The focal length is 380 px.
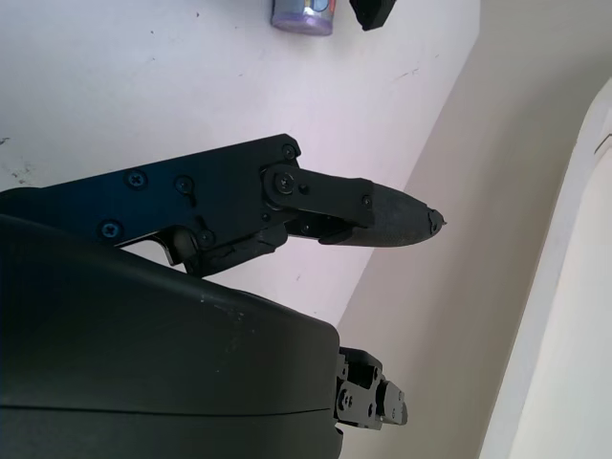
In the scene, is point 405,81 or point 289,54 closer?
point 289,54

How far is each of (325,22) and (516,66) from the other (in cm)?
65.6

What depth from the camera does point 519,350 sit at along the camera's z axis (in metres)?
0.665

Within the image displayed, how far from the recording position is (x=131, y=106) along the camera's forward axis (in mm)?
246

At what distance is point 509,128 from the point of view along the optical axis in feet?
2.551

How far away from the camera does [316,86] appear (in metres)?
0.400

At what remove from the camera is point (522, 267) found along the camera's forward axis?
719 mm

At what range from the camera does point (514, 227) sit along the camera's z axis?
737 millimetres

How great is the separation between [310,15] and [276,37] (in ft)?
0.120

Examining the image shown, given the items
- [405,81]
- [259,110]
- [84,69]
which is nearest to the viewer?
[84,69]

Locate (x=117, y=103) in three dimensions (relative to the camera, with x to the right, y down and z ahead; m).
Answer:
(-0.126, -0.081, 0.239)

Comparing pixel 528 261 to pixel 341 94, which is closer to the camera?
pixel 341 94

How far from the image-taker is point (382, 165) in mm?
623

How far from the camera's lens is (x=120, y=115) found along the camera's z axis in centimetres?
24.3

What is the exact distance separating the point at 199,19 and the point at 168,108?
6.7 centimetres

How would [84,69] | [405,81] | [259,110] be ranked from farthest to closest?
[405,81] → [259,110] → [84,69]

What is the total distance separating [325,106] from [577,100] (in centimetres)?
62.9

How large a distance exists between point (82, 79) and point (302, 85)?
212 mm

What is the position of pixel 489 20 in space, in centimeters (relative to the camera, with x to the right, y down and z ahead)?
(38.9, -46.7, 82.7)

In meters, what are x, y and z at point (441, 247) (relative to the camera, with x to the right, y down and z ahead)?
(0.258, 0.034, 0.761)

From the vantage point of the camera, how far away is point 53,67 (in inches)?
8.14

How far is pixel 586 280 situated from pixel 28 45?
872mm
